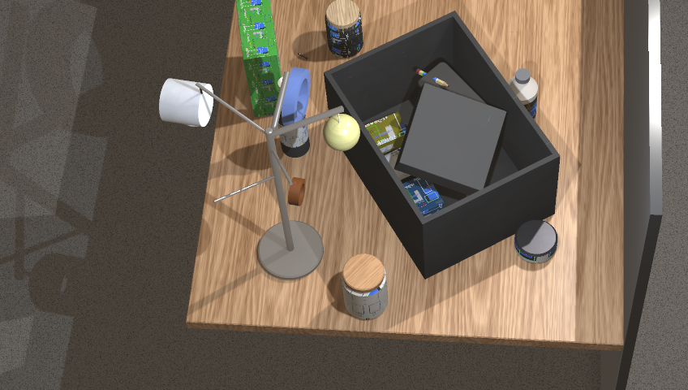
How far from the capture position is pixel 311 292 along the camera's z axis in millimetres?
3217

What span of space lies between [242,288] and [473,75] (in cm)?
64.0

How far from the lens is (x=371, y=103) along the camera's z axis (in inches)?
132.88

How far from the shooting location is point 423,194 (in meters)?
3.280

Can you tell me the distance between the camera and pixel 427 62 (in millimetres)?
3355

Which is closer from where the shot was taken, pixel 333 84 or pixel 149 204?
pixel 333 84

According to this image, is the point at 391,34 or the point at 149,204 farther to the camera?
the point at 149,204

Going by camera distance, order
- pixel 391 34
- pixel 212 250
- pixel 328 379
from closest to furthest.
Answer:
pixel 212 250, pixel 391 34, pixel 328 379

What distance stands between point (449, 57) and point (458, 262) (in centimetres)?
44.7

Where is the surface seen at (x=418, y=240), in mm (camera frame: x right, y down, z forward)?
(142, 86, 3116)

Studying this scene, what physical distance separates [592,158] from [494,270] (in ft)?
1.081

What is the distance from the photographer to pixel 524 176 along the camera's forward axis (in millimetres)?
3080

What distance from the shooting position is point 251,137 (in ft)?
11.198

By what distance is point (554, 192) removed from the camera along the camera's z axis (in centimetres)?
319.8

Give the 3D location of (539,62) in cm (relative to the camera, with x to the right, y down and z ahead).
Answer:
(41.8, -28.1, 346.5)

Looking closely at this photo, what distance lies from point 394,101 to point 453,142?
31.1 cm

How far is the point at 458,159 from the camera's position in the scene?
3.129m

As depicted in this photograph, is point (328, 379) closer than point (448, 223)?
No

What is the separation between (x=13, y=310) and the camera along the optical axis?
393.8cm

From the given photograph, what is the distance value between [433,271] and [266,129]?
52.5 cm

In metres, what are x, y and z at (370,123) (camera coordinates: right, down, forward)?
(0.055, -0.151, 3.410)

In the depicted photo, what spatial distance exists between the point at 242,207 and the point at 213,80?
3.237ft

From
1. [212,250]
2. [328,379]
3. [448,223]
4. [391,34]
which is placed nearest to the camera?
[448,223]
